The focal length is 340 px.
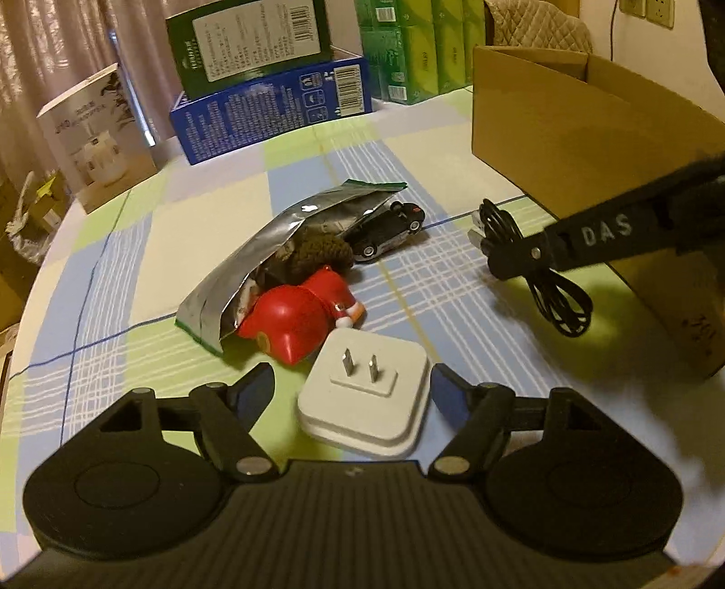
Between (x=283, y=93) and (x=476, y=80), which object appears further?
(x=283, y=93)

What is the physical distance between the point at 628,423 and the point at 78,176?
648mm

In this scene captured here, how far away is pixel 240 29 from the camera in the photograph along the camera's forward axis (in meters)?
0.31

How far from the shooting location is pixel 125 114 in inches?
13.54

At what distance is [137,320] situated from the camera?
0.25 m

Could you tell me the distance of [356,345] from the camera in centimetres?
17.4

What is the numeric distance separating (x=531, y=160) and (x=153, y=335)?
1.181 ft

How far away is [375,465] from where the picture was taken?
61 millimetres

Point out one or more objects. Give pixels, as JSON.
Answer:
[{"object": "white plug adapter", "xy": [364, 400]}]

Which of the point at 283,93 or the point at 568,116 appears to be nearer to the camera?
the point at 568,116

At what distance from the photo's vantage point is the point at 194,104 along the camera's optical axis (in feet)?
1.19

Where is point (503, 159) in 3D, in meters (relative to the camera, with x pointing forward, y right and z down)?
(0.306, 0.153, -0.132)

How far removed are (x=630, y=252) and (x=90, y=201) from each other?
0.58 meters

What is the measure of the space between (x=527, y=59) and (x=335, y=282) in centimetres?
32.7

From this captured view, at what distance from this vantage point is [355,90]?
1.393 feet

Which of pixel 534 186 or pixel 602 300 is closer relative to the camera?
pixel 602 300

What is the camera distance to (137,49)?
0.87 metres

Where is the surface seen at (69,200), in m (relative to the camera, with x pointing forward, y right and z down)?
(0.729, -0.862, -0.263)
